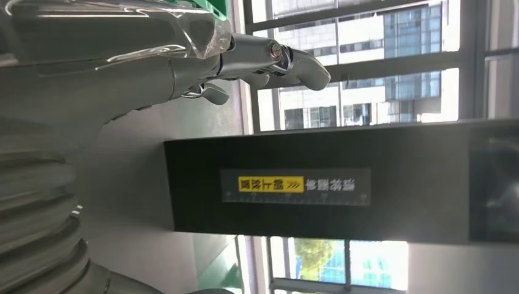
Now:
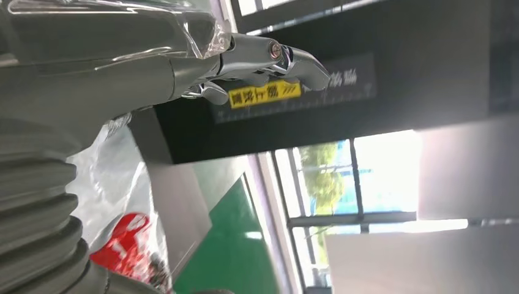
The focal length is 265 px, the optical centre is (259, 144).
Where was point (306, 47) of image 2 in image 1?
[313, 153]
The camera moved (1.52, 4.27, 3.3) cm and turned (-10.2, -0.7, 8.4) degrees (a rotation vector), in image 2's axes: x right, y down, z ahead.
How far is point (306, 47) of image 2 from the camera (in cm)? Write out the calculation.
Match in image 1: (313, 153)
Lens distortion: small
With the camera's turn undone = (313, 153) rotated by (10.2, 0.7, -8.4) degrees = (314, 97)
Shift in y = 97 - 47 = 50 px
Pixels from centre = 97 - 144 = -47 px
Depth = (focal length * move down - pixels from centre * move ahead) / shift = (265 * 4.27 - (-47) * 3.3) / 50 = (1131.55 - (-155.1)) / 50 = 1286.65 / 50 = 25.7 cm
